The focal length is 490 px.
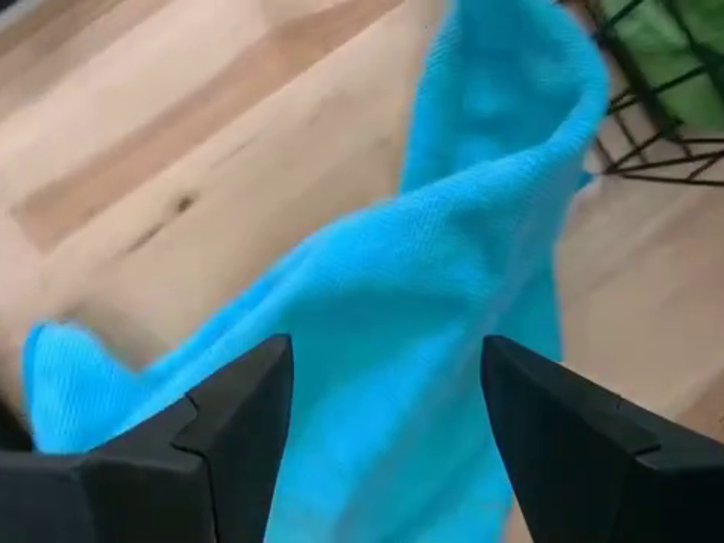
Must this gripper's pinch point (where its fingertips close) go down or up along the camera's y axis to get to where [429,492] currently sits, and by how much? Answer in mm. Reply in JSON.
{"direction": "down", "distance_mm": 74}

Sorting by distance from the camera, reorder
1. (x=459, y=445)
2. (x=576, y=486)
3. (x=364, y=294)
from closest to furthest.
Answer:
(x=576, y=486), (x=364, y=294), (x=459, y=445)

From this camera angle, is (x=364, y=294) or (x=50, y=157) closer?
(x=364, y=294)

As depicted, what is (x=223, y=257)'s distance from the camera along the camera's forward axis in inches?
8.56

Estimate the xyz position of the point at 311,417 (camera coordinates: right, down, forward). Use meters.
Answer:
(-0.018, 0.051, 0.171)

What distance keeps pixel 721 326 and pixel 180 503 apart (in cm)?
26.6

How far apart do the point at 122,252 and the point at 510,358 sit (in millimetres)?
183

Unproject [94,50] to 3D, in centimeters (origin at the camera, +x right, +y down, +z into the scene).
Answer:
(-11.7, -9.6, 20.9)

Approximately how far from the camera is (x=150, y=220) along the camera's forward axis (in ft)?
0.70

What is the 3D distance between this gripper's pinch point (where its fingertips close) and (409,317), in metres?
0.05

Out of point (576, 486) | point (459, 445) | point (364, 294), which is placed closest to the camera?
point (576, 486)

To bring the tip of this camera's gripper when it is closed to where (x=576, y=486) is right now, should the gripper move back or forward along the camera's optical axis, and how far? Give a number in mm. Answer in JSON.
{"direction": "back", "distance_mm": 38}

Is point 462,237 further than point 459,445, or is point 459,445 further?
point 459,445

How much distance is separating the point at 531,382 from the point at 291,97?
174 mm

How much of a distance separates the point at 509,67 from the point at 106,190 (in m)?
0.18

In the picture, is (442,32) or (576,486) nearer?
(576,486)

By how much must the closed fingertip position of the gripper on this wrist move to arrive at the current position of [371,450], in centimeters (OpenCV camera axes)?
(-0.4, 4.3, 6.1)

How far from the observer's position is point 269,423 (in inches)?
3.23

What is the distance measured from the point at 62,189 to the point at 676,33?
26.1 cm

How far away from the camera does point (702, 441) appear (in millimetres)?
64

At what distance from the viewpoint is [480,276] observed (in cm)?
15.8

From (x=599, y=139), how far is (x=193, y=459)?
0.23 meters

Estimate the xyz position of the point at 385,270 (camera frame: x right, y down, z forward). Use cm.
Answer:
(0.7, 0.0, 15.0)

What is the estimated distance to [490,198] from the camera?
0.488 ft

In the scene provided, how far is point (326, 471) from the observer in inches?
6.82

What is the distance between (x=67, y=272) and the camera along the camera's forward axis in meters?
0.21

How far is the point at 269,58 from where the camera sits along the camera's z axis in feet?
0.70
